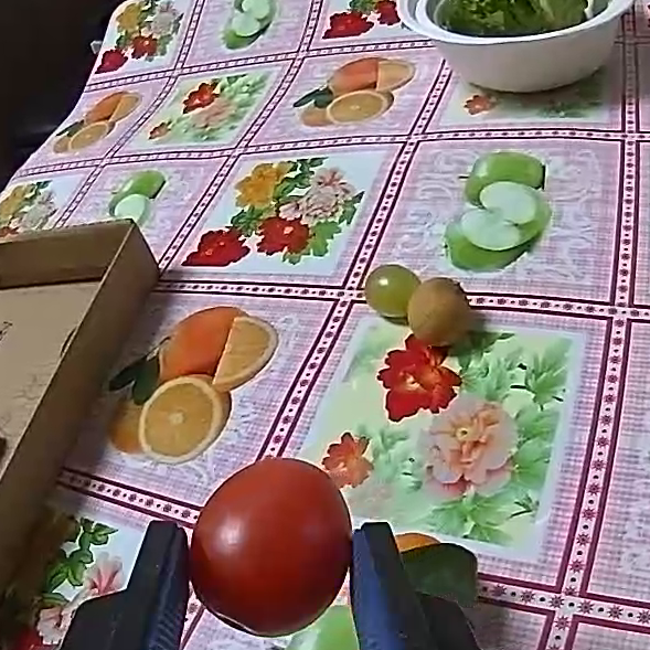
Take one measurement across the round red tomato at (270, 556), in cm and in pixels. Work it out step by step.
Real span ≈ 3.4 cm
Endpoints: (270, 458), (270, 635)
Apparent span = 635 - 458 = 177 px
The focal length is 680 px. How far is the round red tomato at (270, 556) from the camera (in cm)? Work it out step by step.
Depth = focal length × real span / apparent span = 680 × 3.4 / 177 = 13.1 cm
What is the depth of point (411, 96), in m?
0.401
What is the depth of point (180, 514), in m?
0.262
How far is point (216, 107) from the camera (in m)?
0.489
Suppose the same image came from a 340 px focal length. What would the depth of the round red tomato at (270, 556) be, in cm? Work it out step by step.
Depth = focal length × real span / apparent span = 340 × 3.4 / 177 = 6.5 cm
